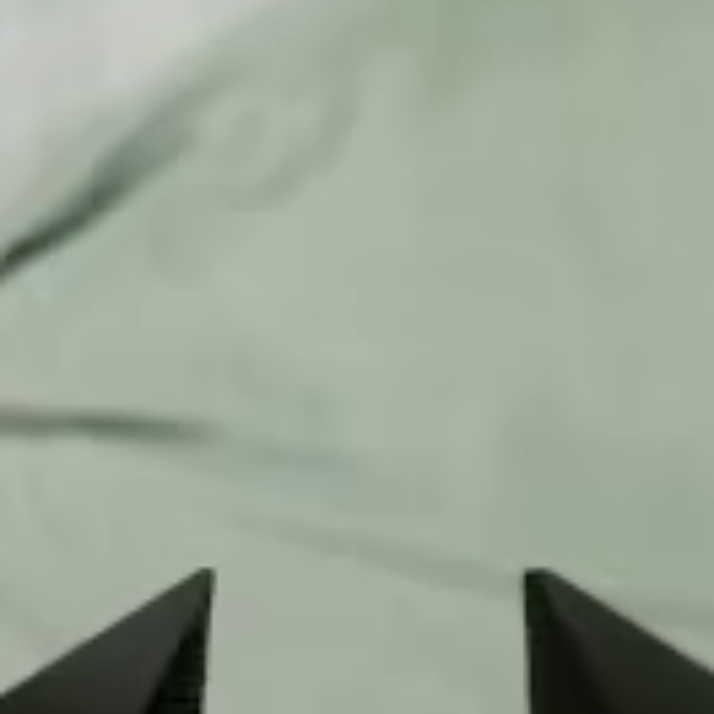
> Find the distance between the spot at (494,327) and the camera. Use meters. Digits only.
0.346
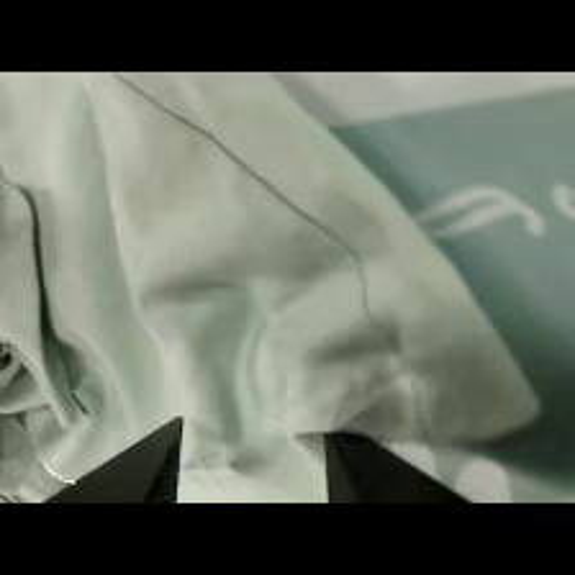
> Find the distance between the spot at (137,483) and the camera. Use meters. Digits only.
0.141
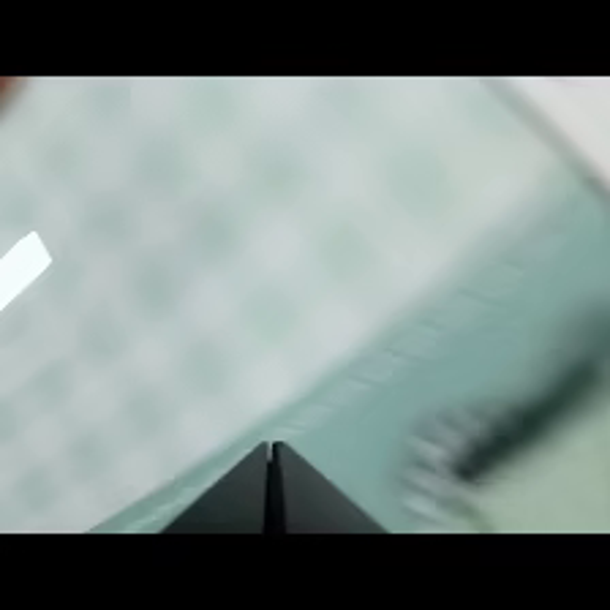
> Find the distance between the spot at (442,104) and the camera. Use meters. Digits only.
0.460
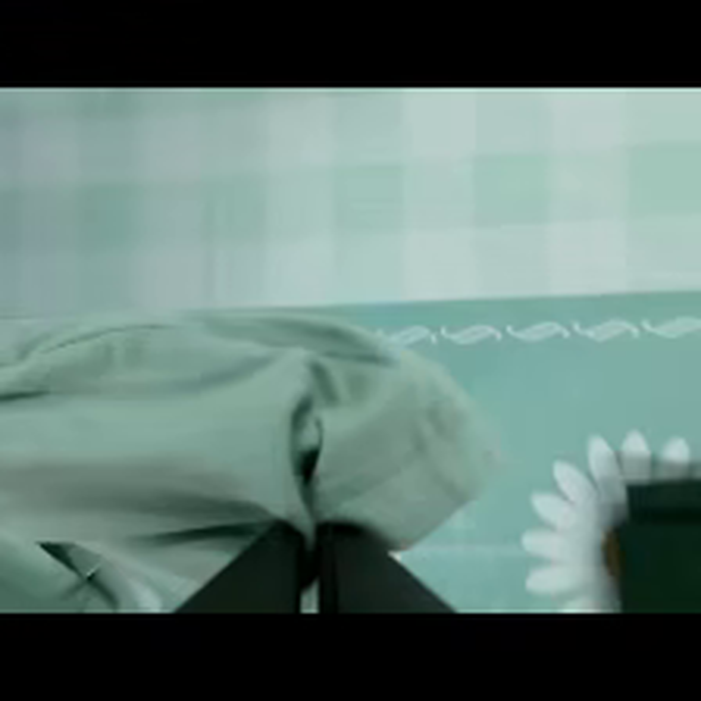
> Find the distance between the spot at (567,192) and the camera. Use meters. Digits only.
0.405
